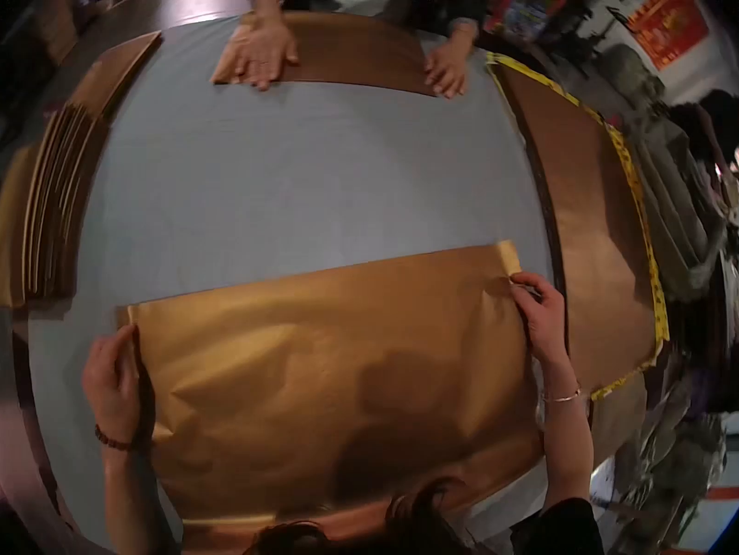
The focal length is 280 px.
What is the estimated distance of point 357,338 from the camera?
287 mm

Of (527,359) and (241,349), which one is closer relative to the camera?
(241,349)

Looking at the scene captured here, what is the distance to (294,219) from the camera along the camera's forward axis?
0.987ft

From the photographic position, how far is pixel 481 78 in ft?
1.38

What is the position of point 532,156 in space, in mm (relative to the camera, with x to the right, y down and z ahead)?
(288, -214, 409)

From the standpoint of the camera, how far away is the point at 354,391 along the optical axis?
0.28m

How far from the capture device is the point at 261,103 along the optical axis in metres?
0.31

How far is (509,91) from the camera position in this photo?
44.3 centimetres

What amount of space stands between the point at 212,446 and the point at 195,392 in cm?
6.4

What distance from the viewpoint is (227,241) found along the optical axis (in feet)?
0.94

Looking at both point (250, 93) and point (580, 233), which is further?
point (580, 233)

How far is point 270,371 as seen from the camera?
26.2 centimetres

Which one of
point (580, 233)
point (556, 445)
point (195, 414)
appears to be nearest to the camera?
point (195, 414)

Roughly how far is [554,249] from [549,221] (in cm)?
4.7

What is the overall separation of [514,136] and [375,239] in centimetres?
33.5

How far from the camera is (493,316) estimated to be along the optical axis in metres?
0.33

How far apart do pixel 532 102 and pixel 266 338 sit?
0.66m

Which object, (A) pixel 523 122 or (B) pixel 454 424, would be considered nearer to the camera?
(B) pixel 454 424

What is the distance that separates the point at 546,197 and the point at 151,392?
61.1 centimetres

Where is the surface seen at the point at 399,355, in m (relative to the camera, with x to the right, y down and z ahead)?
(0.032, 0.083, 0.293)

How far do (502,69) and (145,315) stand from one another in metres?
0.76

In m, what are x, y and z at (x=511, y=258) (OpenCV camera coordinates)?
(0.189, -0.025, 0.344)

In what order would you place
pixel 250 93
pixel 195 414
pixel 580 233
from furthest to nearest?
pixel 580 233
pixel 250 93
pixel 195 414
